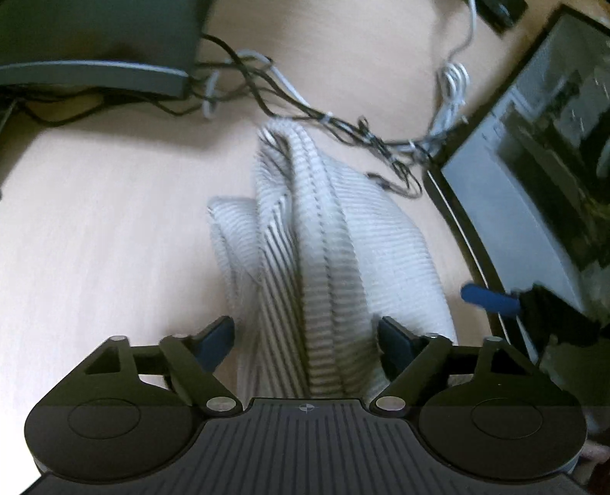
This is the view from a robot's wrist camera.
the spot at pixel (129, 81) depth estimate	0.14 metres
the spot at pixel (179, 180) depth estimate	0.23 metres
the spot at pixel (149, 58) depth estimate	0.13 metres
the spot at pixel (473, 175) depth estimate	0.35 metres
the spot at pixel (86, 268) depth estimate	0.15 metres
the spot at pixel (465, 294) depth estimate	0.20 metres
